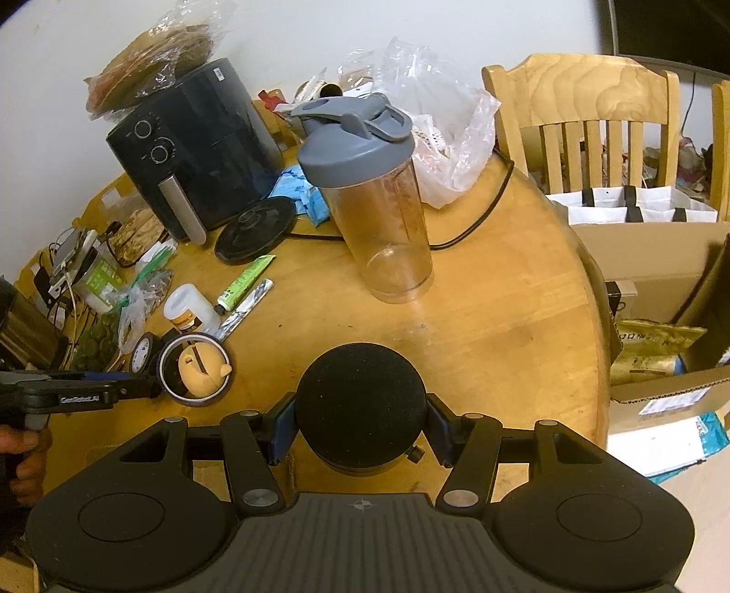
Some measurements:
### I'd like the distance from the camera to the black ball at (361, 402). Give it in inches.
4.8 in.

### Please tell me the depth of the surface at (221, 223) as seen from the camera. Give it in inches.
It's roughly 23.1 in from the lens.

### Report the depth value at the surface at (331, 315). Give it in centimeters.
Close to 37.6 cm.

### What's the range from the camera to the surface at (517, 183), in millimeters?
Maybe 417 mm.

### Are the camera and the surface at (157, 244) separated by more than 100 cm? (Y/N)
N

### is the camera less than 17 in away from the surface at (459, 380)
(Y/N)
Y

